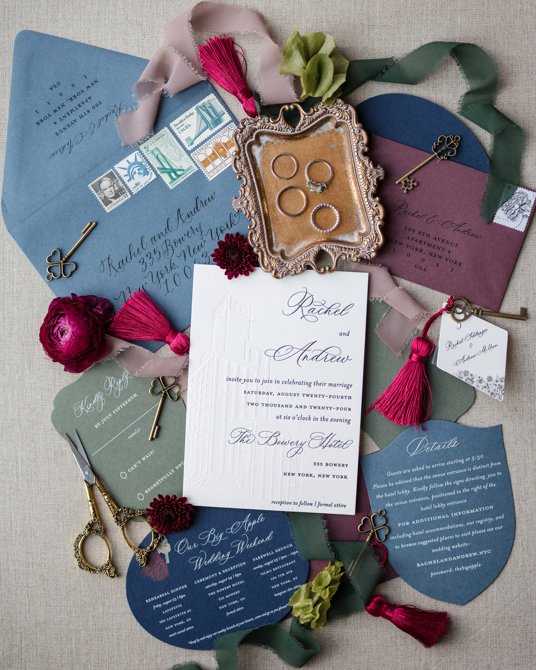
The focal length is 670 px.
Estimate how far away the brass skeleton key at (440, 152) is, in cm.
48.9
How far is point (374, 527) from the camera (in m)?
0.49
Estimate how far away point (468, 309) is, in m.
0.49
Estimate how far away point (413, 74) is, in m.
0.49
